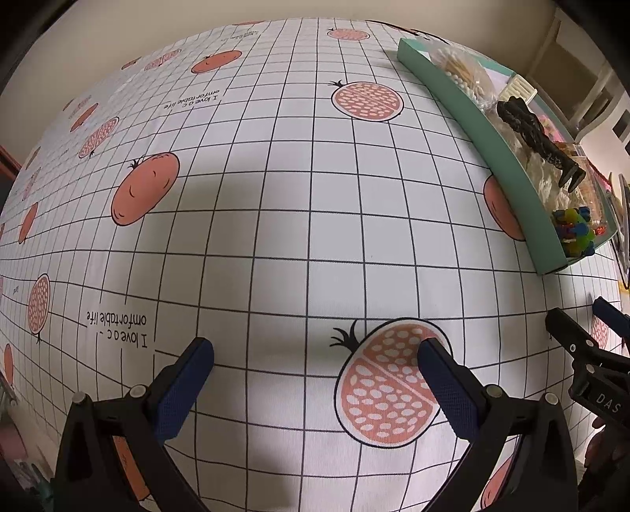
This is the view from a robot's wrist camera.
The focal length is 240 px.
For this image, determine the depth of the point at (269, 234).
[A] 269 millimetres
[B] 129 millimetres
[B]
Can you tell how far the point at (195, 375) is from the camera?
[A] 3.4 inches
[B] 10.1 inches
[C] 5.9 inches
[A]
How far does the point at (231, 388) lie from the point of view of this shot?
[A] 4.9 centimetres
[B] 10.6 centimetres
[B]
